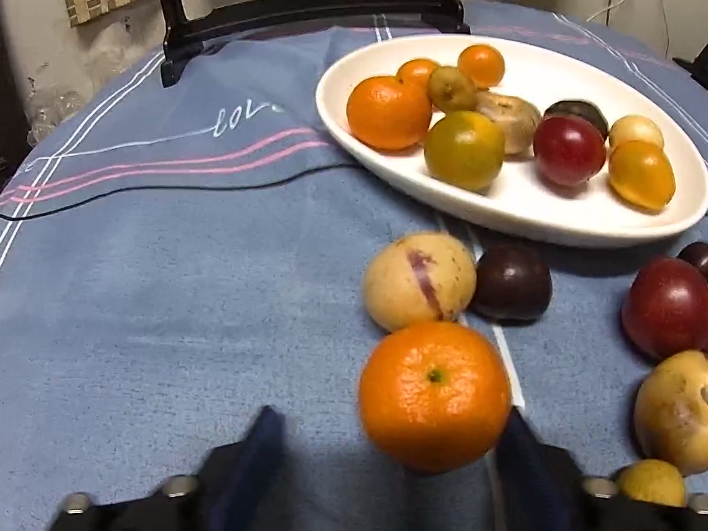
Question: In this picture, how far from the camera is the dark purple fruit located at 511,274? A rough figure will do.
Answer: around 13 centimeters

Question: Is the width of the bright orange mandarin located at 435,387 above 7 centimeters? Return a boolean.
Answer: false

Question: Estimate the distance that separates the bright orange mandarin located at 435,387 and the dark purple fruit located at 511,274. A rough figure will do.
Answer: around 6 centimeters

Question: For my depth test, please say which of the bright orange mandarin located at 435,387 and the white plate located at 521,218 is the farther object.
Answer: the white plate

